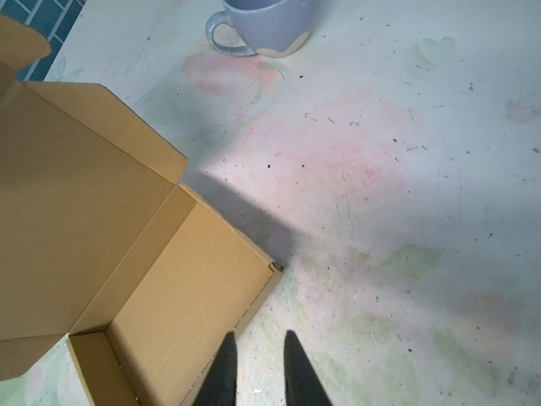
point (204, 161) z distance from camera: 304mm
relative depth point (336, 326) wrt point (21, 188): 63mm
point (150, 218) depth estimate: 238mm
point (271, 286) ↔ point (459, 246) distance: 169mm
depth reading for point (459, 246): 207mm
